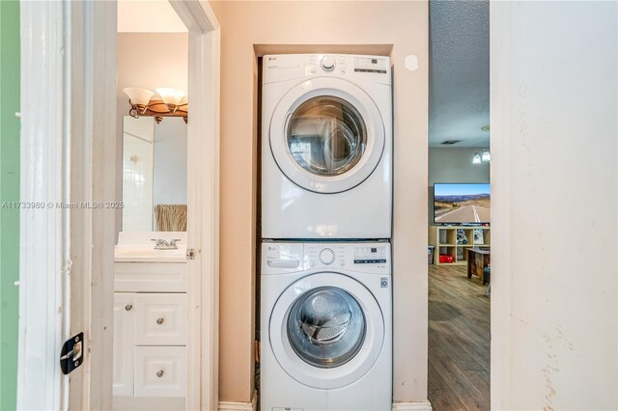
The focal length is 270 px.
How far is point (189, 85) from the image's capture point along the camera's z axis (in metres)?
1.26

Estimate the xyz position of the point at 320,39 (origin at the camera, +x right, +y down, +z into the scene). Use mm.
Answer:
(58, -872, 1428)

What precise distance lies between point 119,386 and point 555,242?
194cm

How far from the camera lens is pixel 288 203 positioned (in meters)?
1.38

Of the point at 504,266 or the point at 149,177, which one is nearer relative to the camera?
the point at 504,266

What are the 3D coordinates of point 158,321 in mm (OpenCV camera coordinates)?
(-793, 614, 1439)

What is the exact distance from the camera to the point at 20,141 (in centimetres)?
45

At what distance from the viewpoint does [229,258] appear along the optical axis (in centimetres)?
142

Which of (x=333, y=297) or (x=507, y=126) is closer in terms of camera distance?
(x=507, y=126)

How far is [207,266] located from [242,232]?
24cm

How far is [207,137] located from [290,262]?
73 cm

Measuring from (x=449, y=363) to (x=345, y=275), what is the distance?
51.8 inches

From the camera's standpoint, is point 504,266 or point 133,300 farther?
point 133,300

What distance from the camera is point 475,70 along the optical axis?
2361mm

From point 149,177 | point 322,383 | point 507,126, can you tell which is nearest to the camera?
point 507,126

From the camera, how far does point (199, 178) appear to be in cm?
127

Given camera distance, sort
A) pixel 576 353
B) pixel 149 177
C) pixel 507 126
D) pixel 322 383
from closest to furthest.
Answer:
pixel 576 353 < pixel 507 126 < pixel 322 383 < pixel 149 177

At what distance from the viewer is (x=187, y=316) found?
130 cm

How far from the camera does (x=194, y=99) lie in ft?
4.17

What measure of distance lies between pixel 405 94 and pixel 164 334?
179 cm

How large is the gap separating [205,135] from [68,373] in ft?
3.34

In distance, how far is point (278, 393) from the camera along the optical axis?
53.3 inches

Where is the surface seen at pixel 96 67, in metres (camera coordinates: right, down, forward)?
(-0.41, -0.27, 0.52)
